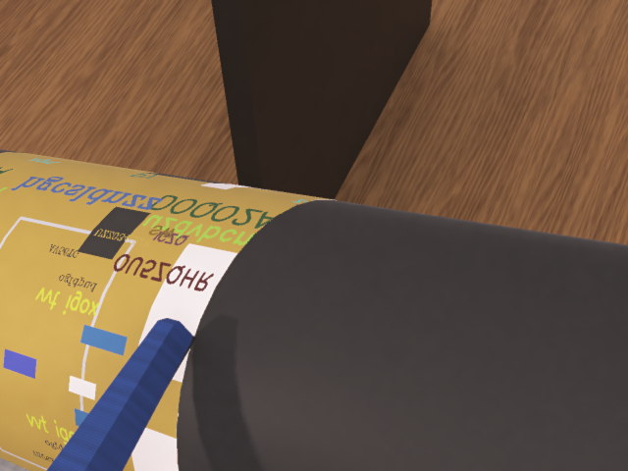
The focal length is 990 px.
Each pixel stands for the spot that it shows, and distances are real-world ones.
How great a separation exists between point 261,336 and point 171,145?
1679 millimetres

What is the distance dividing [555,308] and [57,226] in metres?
0.126

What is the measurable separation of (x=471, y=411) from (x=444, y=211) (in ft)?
5.215

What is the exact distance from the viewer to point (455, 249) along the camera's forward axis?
0.628 ft

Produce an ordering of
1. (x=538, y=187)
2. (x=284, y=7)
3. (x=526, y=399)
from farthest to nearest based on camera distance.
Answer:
(x=538, y=187) > (x=284, y=7) > (x=526, y=399)

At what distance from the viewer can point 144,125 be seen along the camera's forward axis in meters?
1.873

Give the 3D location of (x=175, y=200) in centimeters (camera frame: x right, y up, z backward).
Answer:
(-3.3, 0.8, -23.5)

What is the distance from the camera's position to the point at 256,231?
0.701 feet

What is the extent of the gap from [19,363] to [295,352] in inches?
3.10

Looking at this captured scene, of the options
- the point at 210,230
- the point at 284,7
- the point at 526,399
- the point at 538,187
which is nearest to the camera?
the point at 526,399

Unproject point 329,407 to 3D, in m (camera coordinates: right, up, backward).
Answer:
(0.003, -0.031, -0.181)

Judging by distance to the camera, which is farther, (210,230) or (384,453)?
(210,230)

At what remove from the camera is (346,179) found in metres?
1.787

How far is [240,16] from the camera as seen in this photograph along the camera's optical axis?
1.108 metres

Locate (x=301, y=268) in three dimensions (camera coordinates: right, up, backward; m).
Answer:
(-0.002, -0.007, -0.199)

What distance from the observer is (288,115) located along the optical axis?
53.96 inches

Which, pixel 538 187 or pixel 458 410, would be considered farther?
pixel 538 187

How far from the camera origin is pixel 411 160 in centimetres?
180.7

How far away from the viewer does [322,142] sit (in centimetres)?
156.8

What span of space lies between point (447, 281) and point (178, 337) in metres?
0.054

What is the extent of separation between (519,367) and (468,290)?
0.020 m

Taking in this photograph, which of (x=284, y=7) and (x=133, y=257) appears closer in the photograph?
(x=133, y=257)

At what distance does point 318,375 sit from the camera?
0.184m
